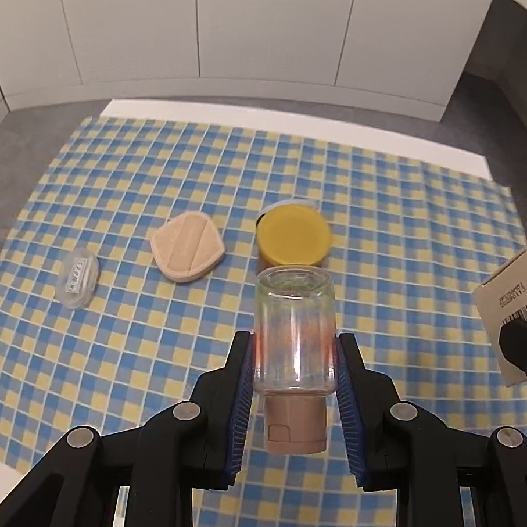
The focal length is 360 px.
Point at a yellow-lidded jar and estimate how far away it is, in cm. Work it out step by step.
Position in the image: (294, 236)
Endpoints: (255, 237), (331, 230)
Apparent size = √((331 − 255)² + (237 − 230)²) = 76 px
True size ≈ 5.8 cm
Distance from the camera = focal length × true size / apparent size = 360 × 5.8 / 76 = 27.5 cm
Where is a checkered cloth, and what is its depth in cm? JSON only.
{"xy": [410, 239], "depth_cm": 35.0}
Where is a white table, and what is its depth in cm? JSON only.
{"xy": [410, 140], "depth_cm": 43.7}
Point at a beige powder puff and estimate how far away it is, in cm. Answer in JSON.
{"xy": [186, 248], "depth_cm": 29.8}
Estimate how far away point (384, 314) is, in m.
0.305
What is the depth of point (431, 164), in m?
0.418
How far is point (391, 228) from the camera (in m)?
0.356
